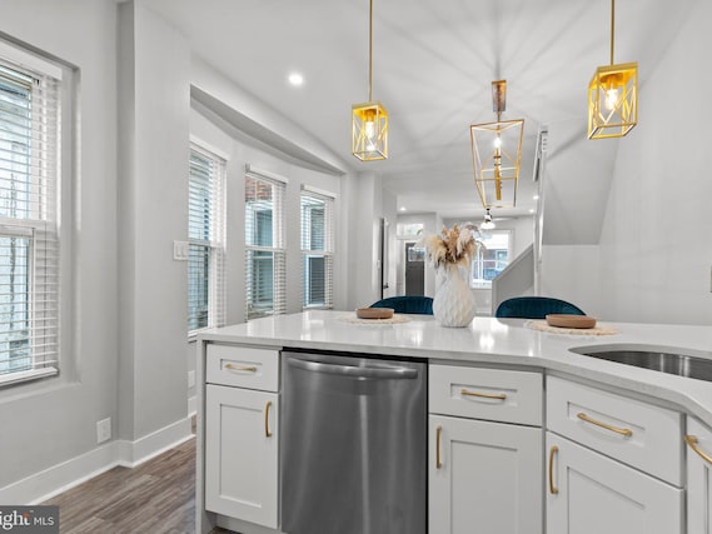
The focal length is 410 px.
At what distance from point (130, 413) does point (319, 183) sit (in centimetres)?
372

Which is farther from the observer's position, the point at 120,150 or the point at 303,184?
the point at 303,184

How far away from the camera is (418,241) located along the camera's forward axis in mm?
1875

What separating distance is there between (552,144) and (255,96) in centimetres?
311

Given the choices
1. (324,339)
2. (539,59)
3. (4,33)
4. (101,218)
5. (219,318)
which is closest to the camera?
(324,339)

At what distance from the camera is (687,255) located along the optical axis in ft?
7.99

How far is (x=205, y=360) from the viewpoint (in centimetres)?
180

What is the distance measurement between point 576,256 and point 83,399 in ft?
17.6

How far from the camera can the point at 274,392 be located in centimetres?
166

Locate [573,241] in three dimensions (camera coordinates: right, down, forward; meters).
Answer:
(2.85, -0.33, 5.26)

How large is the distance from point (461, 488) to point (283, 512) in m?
0.74

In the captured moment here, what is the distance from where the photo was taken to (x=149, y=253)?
8.39ft

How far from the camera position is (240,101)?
3.63 m

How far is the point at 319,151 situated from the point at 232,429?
3.93 metres

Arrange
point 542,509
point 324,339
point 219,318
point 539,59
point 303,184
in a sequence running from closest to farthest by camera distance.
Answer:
point 542,509 < point 324,339 < point 539,59 < point 219,318 < point 303,184

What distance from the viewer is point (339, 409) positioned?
155 centimetres

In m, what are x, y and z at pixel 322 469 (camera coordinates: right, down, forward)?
(-0.13, 0.77, 1.58)

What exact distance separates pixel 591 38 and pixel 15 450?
4055 millimetres

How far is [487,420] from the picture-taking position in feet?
4.40

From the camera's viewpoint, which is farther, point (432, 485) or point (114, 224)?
point (114, 224)

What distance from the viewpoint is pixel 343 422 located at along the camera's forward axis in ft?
5.07

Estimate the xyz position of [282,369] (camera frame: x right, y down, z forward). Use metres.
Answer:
(-0.29, 0.41, 1.66)

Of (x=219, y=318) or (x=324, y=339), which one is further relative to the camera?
(x=219, y=318)
